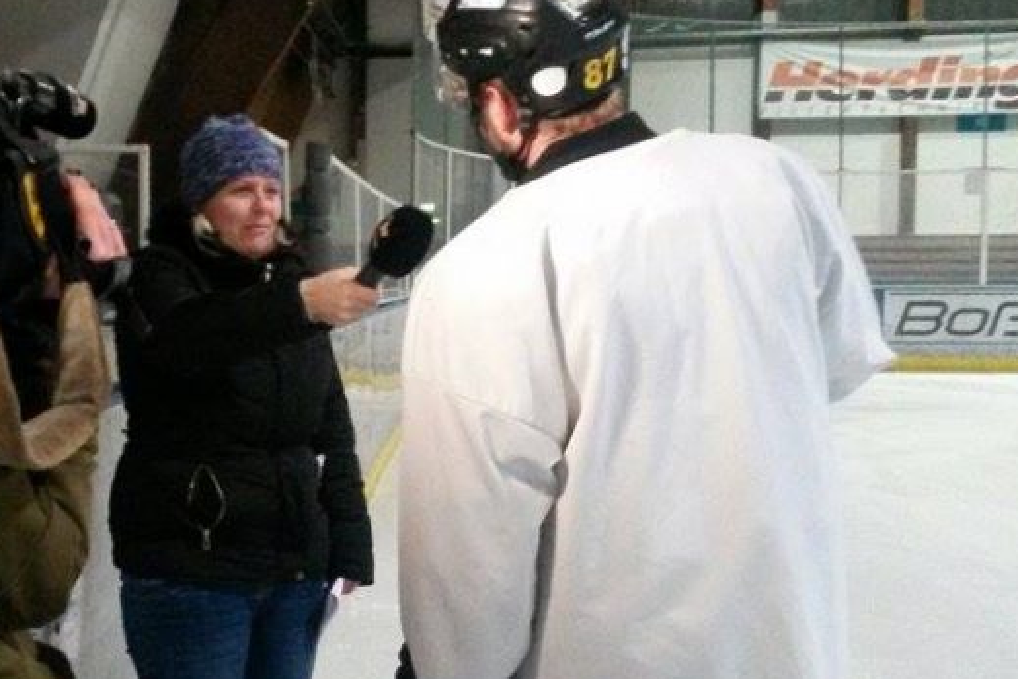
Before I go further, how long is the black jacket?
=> 0.67 m.
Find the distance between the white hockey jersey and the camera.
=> 2.20 m.
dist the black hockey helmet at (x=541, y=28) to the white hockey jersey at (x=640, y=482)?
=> 0.67 m.
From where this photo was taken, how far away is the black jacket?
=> 3.01 m.
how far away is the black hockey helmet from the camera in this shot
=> 2.41 m.
